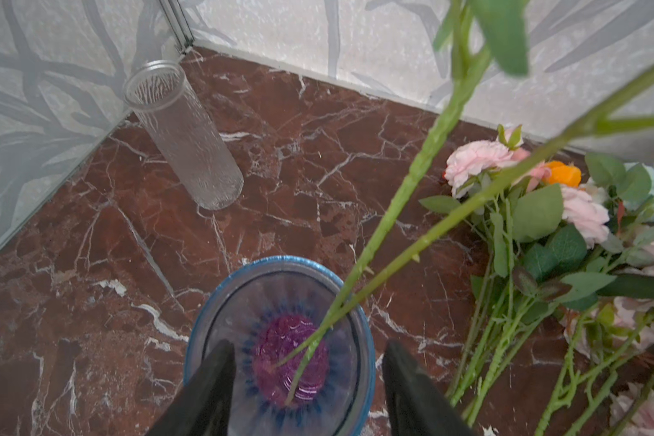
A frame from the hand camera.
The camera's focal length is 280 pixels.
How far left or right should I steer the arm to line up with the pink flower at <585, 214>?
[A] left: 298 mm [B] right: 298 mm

B

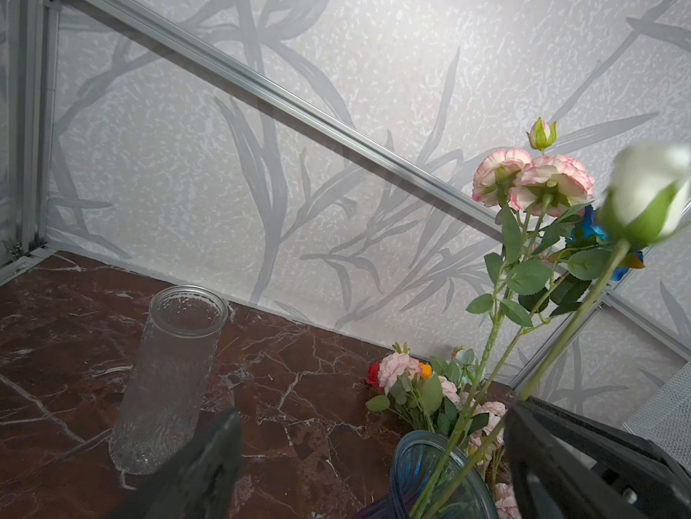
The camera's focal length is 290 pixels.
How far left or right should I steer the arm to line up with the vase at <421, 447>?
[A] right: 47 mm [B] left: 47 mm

A

